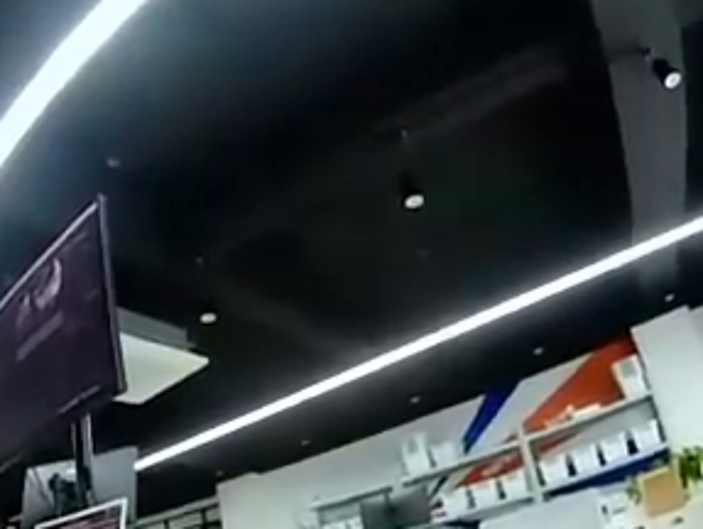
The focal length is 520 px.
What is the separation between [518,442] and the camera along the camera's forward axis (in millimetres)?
4922

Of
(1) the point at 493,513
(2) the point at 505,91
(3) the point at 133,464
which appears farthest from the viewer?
(1) the point at 493,513

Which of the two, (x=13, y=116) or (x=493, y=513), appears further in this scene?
(x=493, y=513)

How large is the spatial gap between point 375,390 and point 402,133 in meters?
3.082

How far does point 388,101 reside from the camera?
261.2 cm

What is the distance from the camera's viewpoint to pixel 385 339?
4.540 m

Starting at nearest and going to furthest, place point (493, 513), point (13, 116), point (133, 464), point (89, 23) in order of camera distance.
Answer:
point (89, 23) < point (13, 116) < point (133, 464) < point (493, 513)

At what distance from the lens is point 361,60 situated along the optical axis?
7.773 feet

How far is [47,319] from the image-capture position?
80.1cm

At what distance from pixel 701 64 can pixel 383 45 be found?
2.002 meters

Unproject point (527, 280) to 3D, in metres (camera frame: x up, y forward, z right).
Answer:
(-0.093, 4.214, 1.494)

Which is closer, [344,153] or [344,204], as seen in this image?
[344,153]

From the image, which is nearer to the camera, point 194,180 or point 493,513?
point 194,180

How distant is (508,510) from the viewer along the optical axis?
4.654 m

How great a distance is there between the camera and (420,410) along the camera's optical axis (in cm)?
567.4

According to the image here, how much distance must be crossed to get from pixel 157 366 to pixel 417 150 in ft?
7.465

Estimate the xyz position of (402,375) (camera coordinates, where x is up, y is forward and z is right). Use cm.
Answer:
(-110.8, 505.5, 51.9)

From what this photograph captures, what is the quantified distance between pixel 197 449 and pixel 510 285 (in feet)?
11.915

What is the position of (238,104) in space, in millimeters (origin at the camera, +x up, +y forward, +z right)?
(814, 2434, -540)

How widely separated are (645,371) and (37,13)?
561.2cm

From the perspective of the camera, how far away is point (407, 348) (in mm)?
4149

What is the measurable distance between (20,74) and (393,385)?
4.360m

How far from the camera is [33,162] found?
7.534 feet
